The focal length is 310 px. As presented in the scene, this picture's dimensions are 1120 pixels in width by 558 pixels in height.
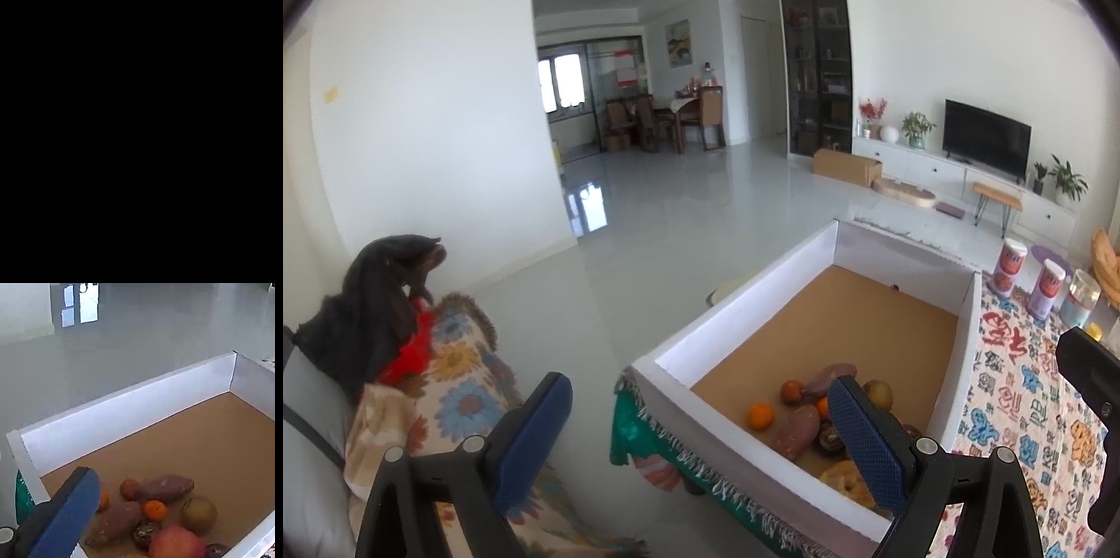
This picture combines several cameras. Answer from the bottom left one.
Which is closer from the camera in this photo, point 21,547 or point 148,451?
point 21,547

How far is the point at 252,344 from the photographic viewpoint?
6.798 ft

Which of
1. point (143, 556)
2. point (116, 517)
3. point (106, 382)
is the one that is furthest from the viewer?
point (106, 382)

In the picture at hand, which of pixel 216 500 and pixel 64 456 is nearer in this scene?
pixel 216 500

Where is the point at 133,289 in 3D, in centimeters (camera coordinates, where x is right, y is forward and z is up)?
(-9.2, 306.0, 137.1)

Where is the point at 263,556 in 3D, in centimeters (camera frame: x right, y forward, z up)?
(15.8, 36.5, -19.3)

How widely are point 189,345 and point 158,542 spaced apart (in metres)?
1.871

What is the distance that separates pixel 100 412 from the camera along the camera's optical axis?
0.486 metres

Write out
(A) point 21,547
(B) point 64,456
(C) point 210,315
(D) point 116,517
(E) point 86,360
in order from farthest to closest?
(C) point 210,315
(E) point 86,360
(B) point 64,456
(D) point 116,517
(A) point 21,547

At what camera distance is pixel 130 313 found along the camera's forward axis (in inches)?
98.79

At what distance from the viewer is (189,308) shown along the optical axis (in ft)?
8.614

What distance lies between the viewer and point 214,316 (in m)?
2.506

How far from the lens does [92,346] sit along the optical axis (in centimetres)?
201.6

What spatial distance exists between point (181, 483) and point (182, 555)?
0.130 m

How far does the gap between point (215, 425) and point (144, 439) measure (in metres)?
0.142

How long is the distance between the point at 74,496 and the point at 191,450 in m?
0.440

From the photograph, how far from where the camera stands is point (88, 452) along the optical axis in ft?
1.723

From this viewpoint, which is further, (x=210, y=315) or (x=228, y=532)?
(x=210, y=315)

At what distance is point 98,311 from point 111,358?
0.863 metres

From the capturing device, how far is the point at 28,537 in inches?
3.29

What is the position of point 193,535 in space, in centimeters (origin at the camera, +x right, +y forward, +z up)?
(5.8, 33.7, -13.5)

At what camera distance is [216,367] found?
1.950 ft

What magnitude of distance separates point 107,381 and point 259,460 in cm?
129.5
